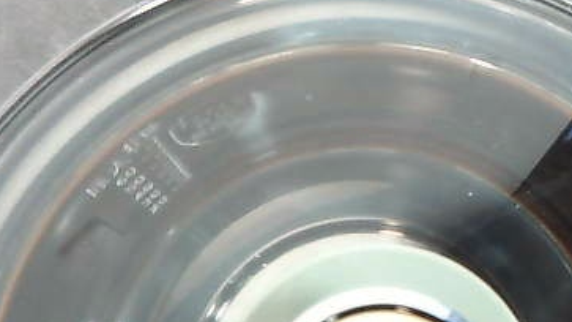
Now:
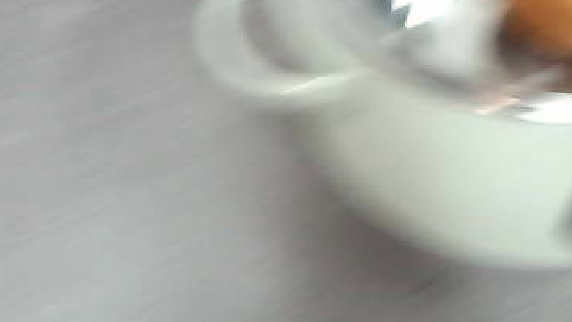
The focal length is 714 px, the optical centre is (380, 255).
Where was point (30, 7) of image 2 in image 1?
out of view
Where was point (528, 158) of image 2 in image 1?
out of view
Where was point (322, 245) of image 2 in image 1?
out of view
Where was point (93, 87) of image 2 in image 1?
out of view
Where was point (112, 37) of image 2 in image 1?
out of view
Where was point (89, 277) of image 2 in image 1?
out of view
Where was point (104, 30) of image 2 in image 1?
out of view
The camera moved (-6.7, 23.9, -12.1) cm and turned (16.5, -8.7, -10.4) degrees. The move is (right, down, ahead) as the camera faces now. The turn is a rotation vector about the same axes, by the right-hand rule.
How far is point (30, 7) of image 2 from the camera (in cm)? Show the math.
In image 1: out of view, so can't triangulate
Depth by eye: about 46.7 cm
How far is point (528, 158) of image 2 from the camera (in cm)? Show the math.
In image 1: out of view, so can't triangulate
Depth by eye: about 24.9 cm
